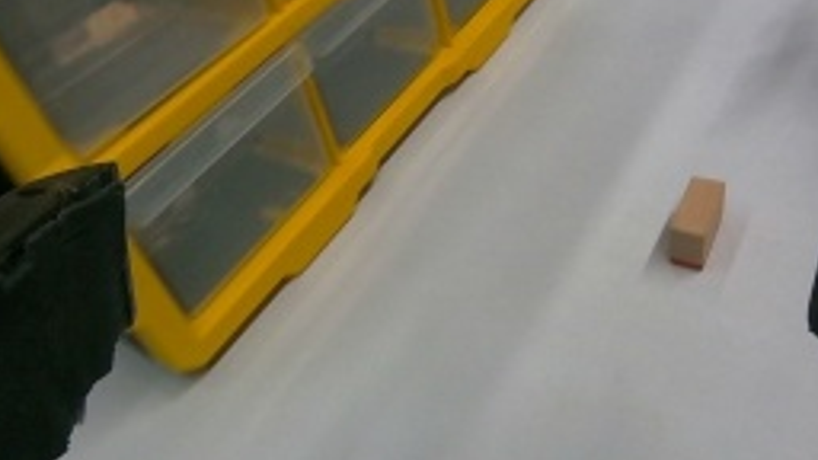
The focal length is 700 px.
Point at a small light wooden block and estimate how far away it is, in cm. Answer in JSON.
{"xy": [694, 222], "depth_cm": 30.0}
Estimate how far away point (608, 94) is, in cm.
41.6
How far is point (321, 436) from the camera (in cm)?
28.9
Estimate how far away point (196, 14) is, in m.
0.29
